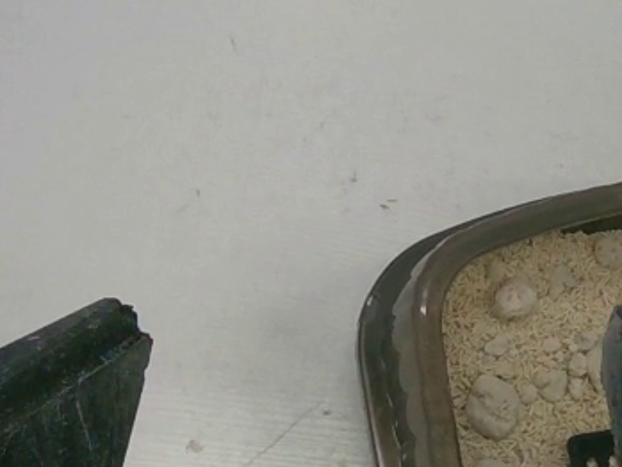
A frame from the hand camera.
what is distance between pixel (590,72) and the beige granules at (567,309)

Close to 19.2 centimetres.

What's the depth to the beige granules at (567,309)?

Somewhere near 40.3 centimetres.

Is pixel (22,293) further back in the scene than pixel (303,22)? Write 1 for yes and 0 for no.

0

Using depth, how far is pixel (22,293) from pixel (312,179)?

About 18.1 centimetres apart.

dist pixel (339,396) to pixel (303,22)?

Around 26.3 centimetres, point to point.

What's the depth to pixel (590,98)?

Roughly 50.0 centimetres from the viewpoint.

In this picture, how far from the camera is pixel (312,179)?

It's about 48.5 centimetres away.

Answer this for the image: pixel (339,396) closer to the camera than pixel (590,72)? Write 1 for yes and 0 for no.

1

